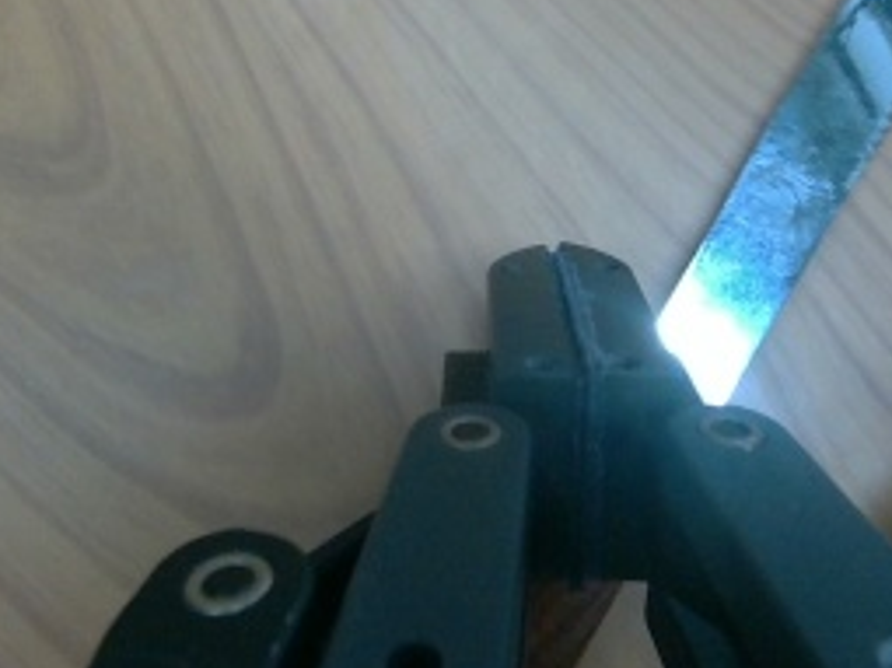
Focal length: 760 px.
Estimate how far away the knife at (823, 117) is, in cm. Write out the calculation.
Actual size ~ 1.6 cm
Edges: (784, 94), (877, 149)
Size in the image = sqrt((877 - 784)**2 + (149 - 94)**2) = 108 px
Depth = focal length * actual size / size in the image = 760 * 1.6 / 108 = 11.3 cm
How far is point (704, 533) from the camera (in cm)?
6.2
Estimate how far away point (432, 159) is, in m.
0.118
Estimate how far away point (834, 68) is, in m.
0.117
